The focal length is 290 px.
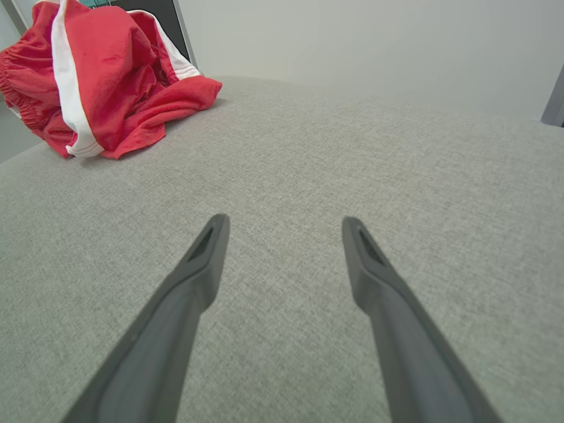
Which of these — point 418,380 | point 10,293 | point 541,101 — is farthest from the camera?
point 541,101

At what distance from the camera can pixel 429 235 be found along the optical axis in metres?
0.161

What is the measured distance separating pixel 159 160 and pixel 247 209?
127 mm

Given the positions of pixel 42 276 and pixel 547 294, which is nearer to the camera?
pixel 547 294

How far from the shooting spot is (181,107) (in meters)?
0.336

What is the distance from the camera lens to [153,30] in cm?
33.4

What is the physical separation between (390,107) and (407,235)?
8.42 inches

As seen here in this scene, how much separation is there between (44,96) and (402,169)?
0.337m

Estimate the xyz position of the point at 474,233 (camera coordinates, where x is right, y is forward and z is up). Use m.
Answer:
(0.107, 0.157, -0.012)

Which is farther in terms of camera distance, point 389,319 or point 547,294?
point 547,294

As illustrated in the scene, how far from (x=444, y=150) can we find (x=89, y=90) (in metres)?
0.317

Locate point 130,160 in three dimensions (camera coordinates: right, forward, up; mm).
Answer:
(-150, 285, 51)

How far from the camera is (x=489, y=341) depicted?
0.378ft

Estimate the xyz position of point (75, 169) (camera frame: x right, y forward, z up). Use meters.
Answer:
(-0.211, 0.294, 0.043)

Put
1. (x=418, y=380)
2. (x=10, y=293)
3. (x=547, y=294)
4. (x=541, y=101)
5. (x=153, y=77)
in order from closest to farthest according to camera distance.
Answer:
(x=418, y=380) → (x=547, y=294) → (x=10, y=293) → (x=153, y=77) → (x=541, y=101)

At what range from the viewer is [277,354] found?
126 millimetres

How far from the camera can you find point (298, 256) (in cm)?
16.3

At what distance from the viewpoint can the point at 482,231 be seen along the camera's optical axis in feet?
0.517

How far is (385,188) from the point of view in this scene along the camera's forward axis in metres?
0.197

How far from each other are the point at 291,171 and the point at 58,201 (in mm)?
208

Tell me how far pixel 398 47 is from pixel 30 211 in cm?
64.3

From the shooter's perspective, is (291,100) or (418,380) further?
(291,100)

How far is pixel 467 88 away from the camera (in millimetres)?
525
